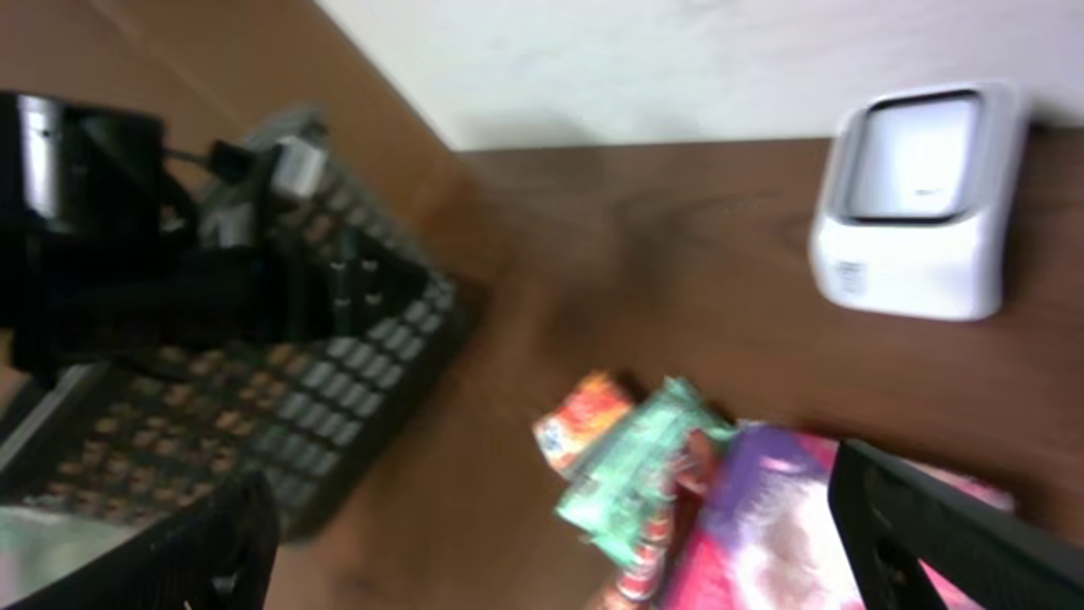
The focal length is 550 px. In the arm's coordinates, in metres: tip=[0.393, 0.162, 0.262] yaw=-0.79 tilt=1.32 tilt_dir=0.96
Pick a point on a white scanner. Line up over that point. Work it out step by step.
White scanner: pixel (920, 177)
Spot straight below the gripper: below the image
Error right in the image ~ 0.142 m
Error up in the image ~ 0.238 m
Image right, in the arm's axes = (cos(yaw), sin(yaw)) = (cos(-0.79), sin(-0.79)) = (0.704, -0.710)
Image up, in the arm's axes = (-sin(yaw), cos(yaw)) = (0.710, 0.704)
Move = error right * image right + error up * image up = 0.142 * (0.704, -0.710) + 0.238 * (0.710, 0.704) = (0.269, 0.067) m
Goal = tip + move = (0.393, 0.162) + (0.269, 0.067) = (0.662, 0.229) m
Distance to move = sqrt(0.269**2 + 0.067**2) = 0.277 m
Lined up already (within 0.02 m)? 0.277 >= 0.02, so no
